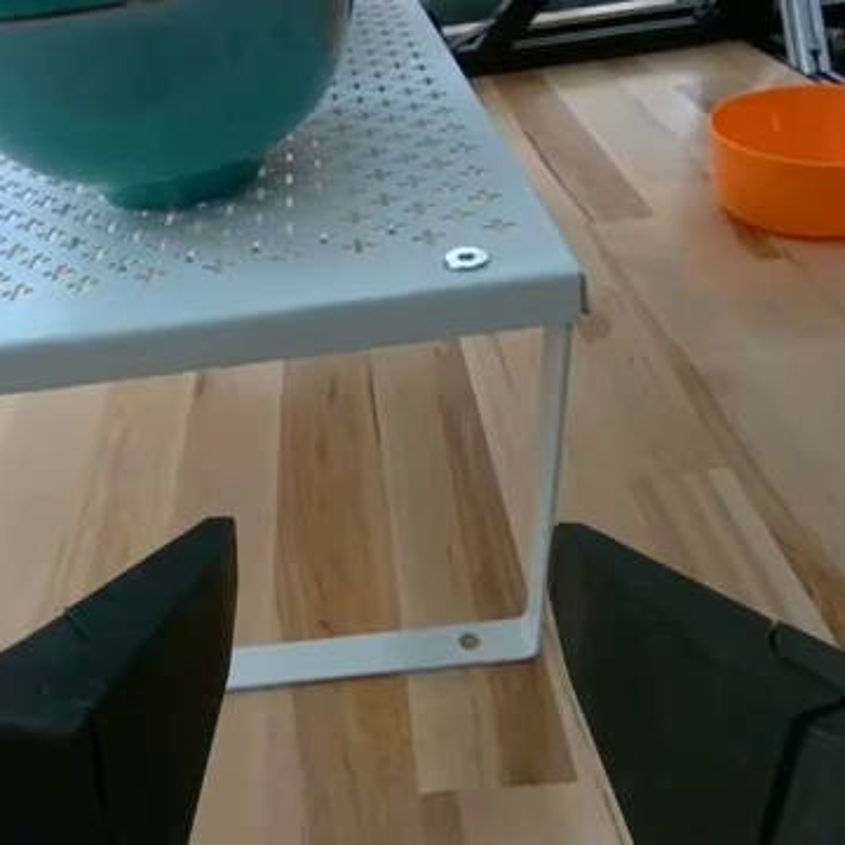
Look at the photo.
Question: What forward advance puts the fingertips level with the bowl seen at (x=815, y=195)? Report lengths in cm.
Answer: Still 30.6 cm.

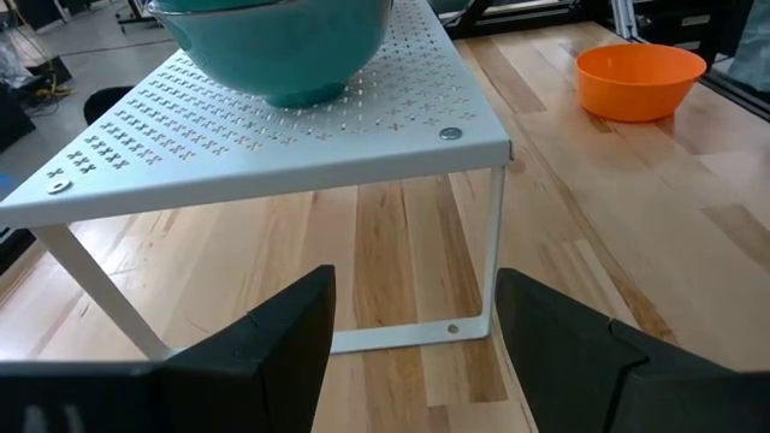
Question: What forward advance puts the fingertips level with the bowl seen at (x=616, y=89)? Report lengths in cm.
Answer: Still 30.9 cm.

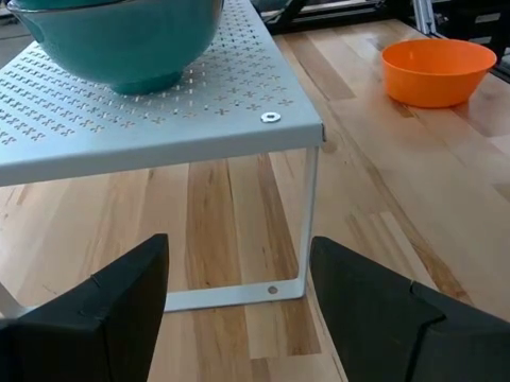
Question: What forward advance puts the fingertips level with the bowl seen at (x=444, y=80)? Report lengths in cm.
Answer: Still 29.5 cm.

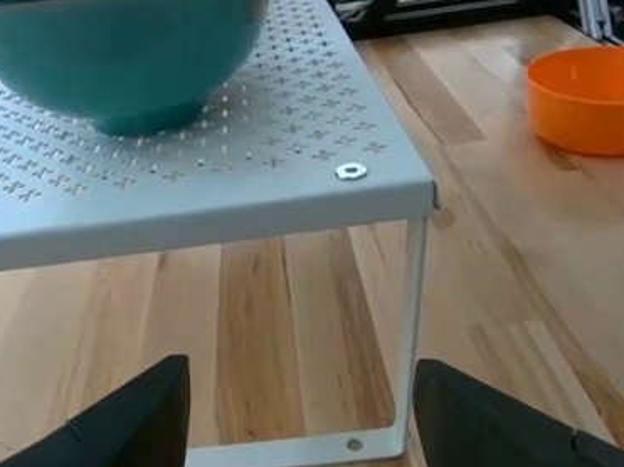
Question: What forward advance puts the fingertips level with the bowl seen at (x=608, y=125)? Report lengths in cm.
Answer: Still 30.4 cm.

